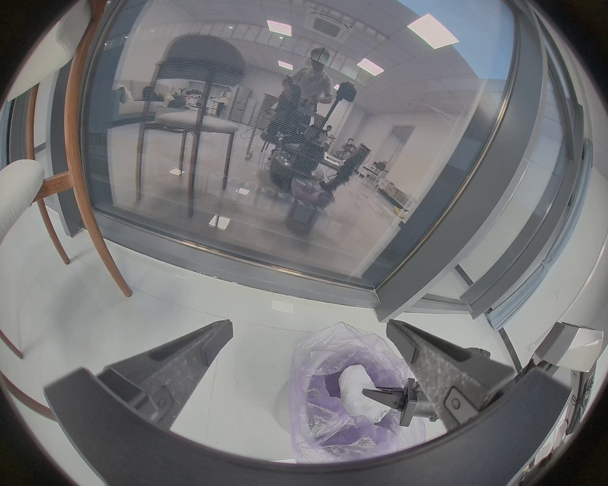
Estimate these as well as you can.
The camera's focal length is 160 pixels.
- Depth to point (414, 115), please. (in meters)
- 0.347 m
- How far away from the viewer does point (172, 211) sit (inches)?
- 19.8 in
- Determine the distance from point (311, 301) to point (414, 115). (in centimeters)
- 75.4 cm
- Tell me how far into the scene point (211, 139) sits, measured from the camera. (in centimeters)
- 38.9 cm
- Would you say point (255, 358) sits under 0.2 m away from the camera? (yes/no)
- no
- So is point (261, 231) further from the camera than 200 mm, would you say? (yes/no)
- yes
